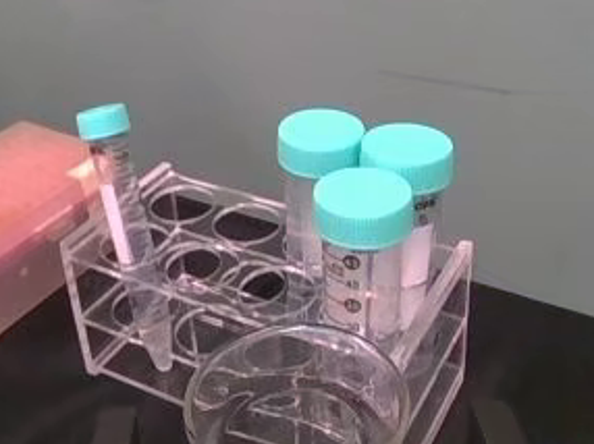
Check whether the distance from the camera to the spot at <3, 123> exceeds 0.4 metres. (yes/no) Yes.
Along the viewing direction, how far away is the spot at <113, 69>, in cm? About 88.5 centimetres from the camera.
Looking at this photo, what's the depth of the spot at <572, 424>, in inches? Estimated at 14.2 inches.
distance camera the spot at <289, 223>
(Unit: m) Estimated at 0.335 metres.
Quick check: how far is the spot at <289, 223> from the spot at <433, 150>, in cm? Somewhere around 6.7 centimetres.
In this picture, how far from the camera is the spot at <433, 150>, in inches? It's 12.0 inches away.
